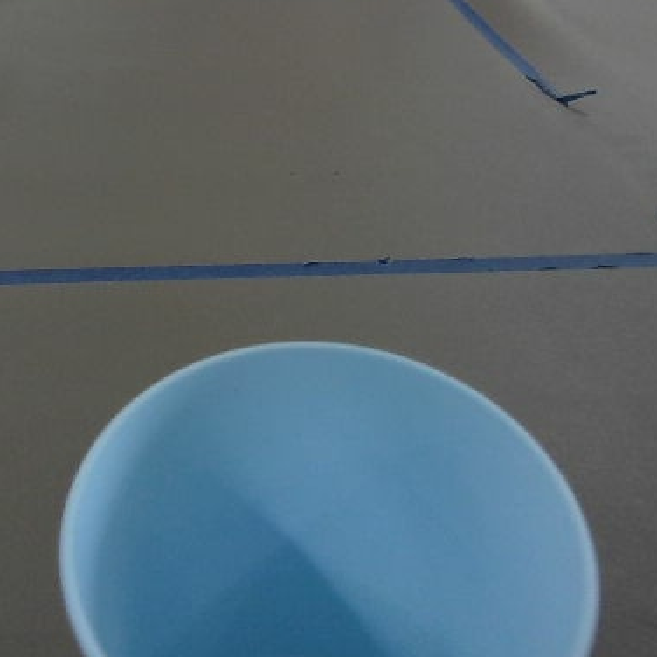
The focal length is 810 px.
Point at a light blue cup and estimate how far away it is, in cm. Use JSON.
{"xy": [301, 504], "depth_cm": 16.0}
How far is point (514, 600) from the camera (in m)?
0.130
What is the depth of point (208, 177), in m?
0.391
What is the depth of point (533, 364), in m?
0.278
